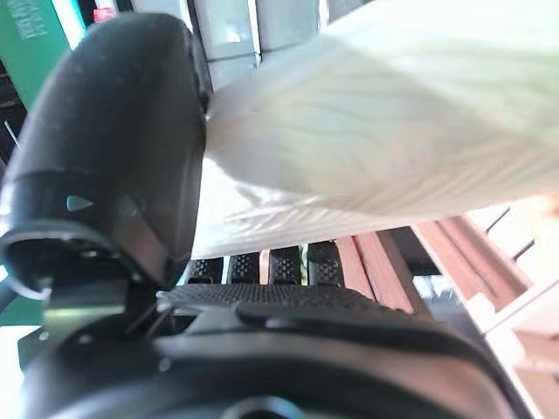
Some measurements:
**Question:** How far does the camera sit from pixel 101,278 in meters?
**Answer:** 0.052

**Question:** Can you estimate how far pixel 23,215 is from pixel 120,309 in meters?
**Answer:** 0.024

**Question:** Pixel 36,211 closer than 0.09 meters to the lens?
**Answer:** Yep

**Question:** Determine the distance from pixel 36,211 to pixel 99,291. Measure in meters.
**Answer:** 0.018

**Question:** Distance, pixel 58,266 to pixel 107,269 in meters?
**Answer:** 0.010

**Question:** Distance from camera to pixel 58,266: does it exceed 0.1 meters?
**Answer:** Nope

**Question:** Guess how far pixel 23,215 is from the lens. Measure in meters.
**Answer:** 0.046

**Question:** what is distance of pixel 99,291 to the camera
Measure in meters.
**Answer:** 0.051

